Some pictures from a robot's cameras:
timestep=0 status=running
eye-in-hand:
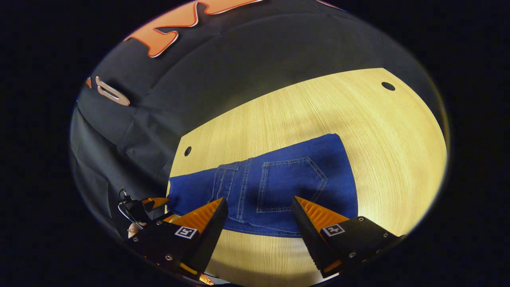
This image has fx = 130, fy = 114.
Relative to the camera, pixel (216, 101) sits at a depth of 425 millimeters.
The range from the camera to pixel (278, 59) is 275 millimeters.
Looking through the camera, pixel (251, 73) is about 326 millimeters away.
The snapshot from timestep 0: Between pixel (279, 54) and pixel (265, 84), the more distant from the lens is pixel (265, 84).
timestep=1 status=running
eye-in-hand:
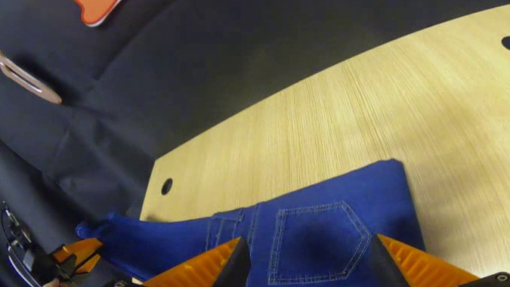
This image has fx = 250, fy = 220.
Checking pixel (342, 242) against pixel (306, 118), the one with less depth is pixel (342, 242).
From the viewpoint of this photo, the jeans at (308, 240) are 237 millimeters away.
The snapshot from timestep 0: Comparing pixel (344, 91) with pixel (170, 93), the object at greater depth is pixel (170, 93).
